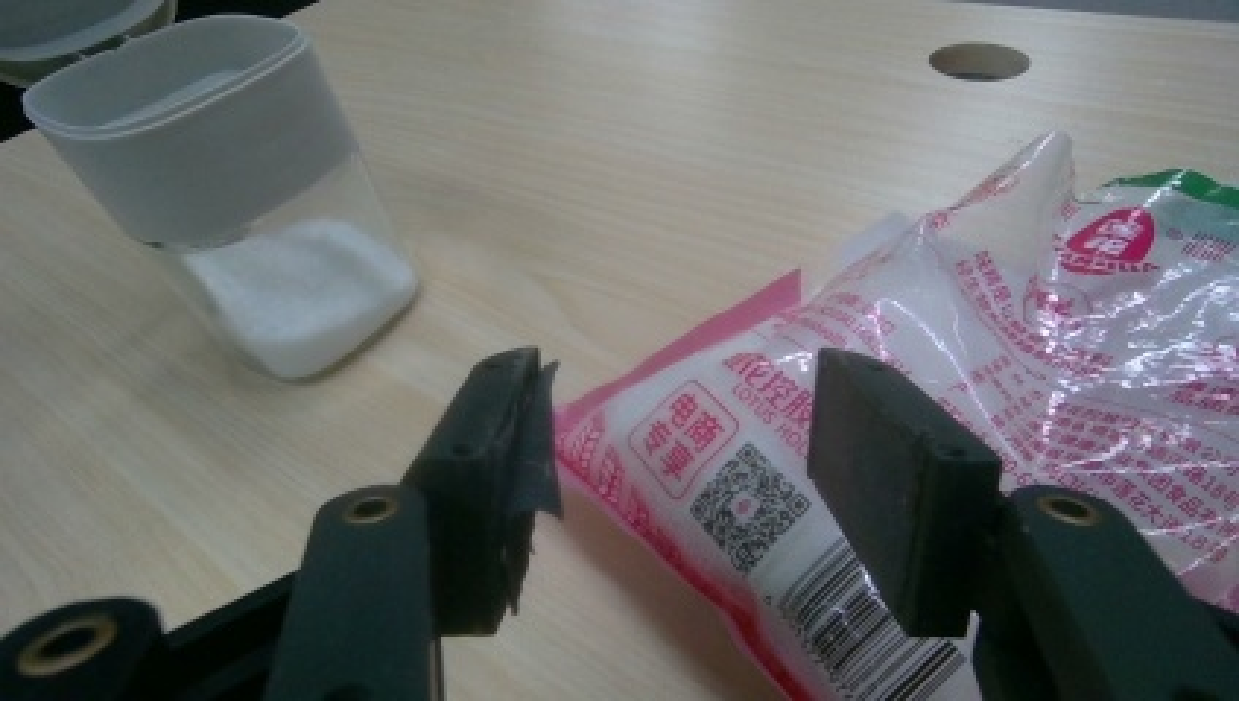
Prompt: What width must the gripper clear to close on the container at [235, 191]?
Response: approximately 7.2 centimeters

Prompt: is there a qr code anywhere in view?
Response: yes, there's a qr code printed on the pink and white package.

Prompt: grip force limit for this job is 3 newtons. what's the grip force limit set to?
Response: the grip force limit is 3 newtons.

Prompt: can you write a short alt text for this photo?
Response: a black robot gripper reaches over a wooden table toward a printed plastic package, with a cup of white stuff off to the left.

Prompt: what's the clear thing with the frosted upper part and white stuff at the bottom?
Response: it's a see-through plastic cup or container holding some white powdery or grainy material.

Prompt: What's the z-distance of the container at [235, 191] from the camera?
Response: approximately 18.6 centimeters

